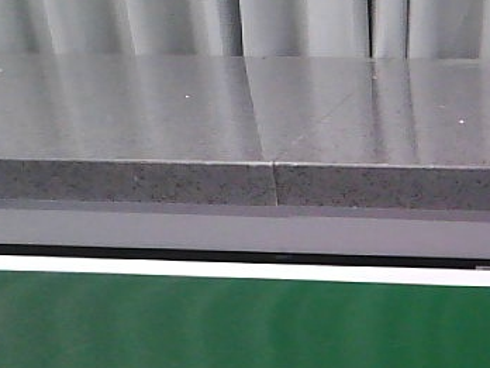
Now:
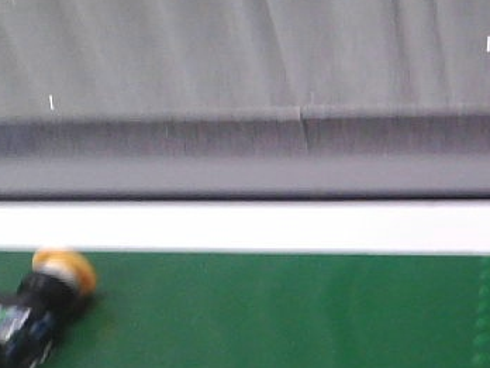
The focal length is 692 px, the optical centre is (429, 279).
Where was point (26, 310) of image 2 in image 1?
out of view
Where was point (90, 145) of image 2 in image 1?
[53, 192]
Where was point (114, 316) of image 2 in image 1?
[47, 329]
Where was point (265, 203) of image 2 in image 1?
[228, 260]
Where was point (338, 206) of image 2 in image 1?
[303, 265]
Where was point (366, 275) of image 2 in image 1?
[324, 301]
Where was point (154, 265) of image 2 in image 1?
[99, 287]
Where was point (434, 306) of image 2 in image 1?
[393, 330]
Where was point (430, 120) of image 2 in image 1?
[400, 179]
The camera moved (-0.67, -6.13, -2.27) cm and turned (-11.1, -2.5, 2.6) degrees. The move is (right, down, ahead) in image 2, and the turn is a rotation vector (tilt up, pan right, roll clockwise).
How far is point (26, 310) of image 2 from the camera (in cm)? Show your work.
Same point in image 1: out of view, so can't triangulate
Depth ~ 40.2 cm
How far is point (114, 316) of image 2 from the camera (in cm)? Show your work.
Same point in image 1: (47, 329)
Lens distortion: small
With the camera's turn undone = (47, 329) rotated by (11.1, 2.5, -2.6) degrees = (84, 211)
Disparity in y = 211 - 316 = -105 px
Pixels from centre = 211 - 279 = -68 px
Depth = (focal length * move down - pixels from centre * move ahead) / disparity = (692 * (-6.13) - (-68) * (-2.27)) / (-105) = (-4241.96 - 154.36) / (-105) = -4396.32 / (-105) = 41.9 cm
